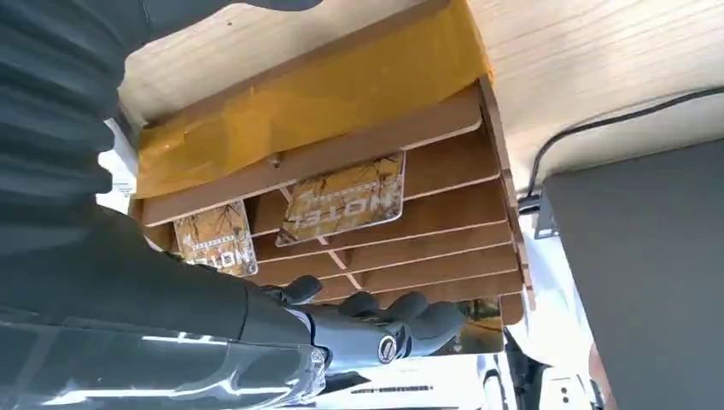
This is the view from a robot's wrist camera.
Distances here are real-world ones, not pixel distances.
[request] Find the distance between pixel column 447, row 62 and pixel column 181, row 214. Roughly is fine.
[reply] 16cm
[request] Give me the range from the camera to pixel column 639, row 29. Roughly is fine.
[reply] 20cm
[request] Where along the depth axis is pixel column 690, row 144, counting from the camera? Roughly is fine.
[reply] 33cm
[request] What's the spatial distance between pixel column 690, row 144 and pixel column 549, row 37? Roughly is fine.
[reply] 24cm
[request] distance camera pixel column 511, row 114
Roughly is fine.
[reply] 27cm
[request] Would you say pixel column 549, row 37 sits under 50cm away from the camera?
[reply] yes
